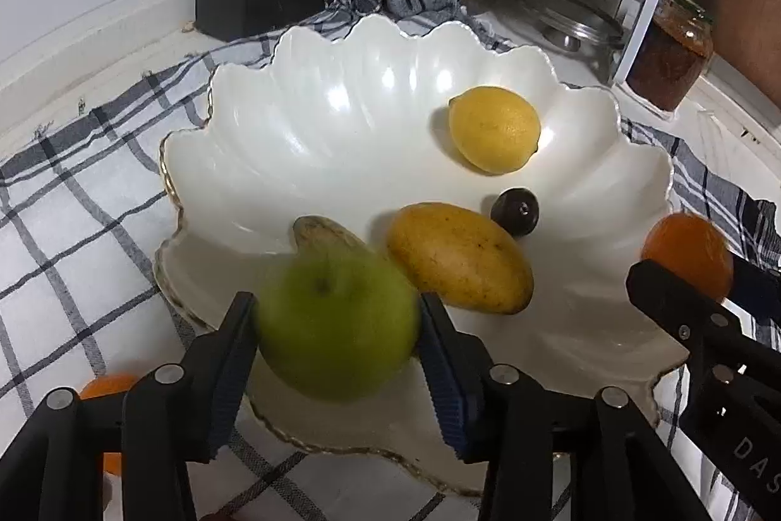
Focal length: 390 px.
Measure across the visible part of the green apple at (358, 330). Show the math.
Actual size ≈ 4.2 cm
Edges: (265, 277), (409, 360)
Apparent size = √((409 − 265)² + (360 − 277)²) = 166 px
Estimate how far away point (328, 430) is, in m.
0.102
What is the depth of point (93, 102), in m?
0.304
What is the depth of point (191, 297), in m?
0.125
